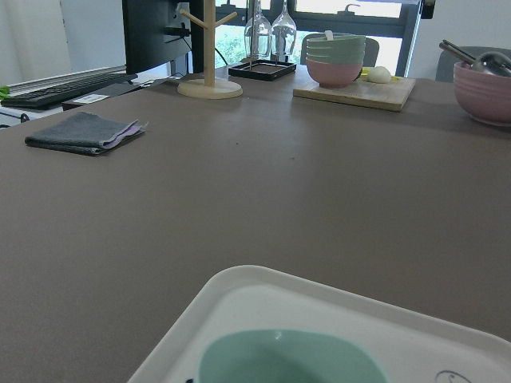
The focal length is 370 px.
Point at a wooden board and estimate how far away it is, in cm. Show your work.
Position in the image: (389, 96)
Edge pixels: (293, 94), (409, 94)
Apparent span = 409 - 293 = 116 px
Actual span: about 26.2 cm
Distance from the camera = focal length * actual span / apparent span = 370 * 26.2 / 116 = 83.6 cm
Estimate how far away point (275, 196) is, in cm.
41.7
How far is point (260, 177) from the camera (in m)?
0.46
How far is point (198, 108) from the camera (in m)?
0.73
